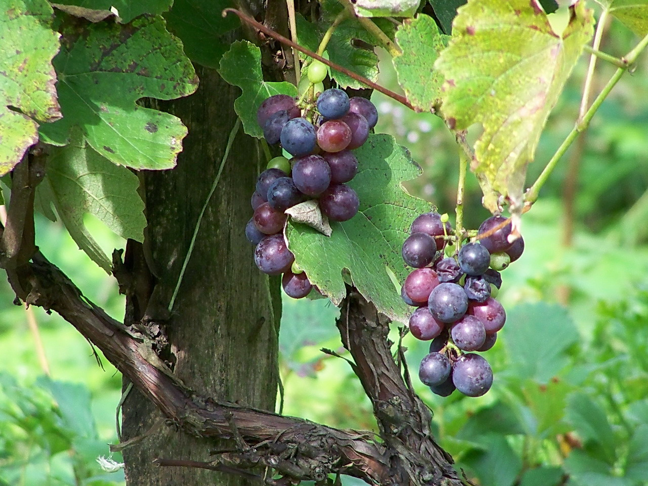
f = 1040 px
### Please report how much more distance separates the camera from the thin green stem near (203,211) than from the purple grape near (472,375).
100 mm

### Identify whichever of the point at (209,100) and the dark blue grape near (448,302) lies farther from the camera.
the point at (209,100)

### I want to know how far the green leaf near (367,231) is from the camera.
524 mm

